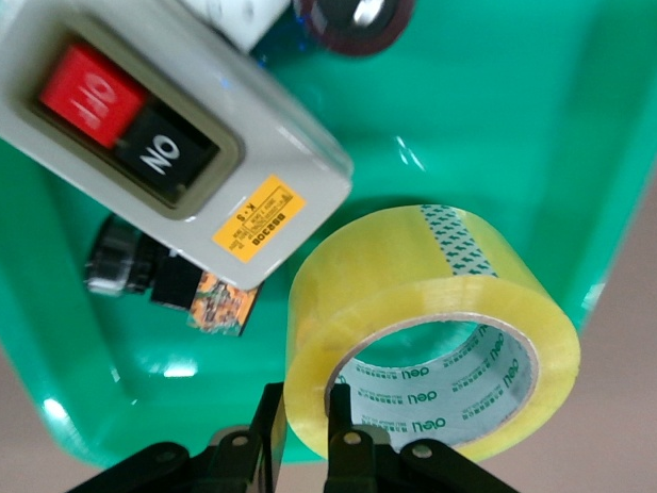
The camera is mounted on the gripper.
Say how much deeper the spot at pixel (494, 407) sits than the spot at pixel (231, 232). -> about 1.5 in
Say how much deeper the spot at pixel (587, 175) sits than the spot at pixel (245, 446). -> about 2.0 in
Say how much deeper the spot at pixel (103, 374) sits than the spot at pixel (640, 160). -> about 2.6 in
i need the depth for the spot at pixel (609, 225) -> about 6.5 in
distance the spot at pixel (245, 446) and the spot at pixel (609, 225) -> about 6.3 in
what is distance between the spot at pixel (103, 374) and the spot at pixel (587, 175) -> about 9.8 in
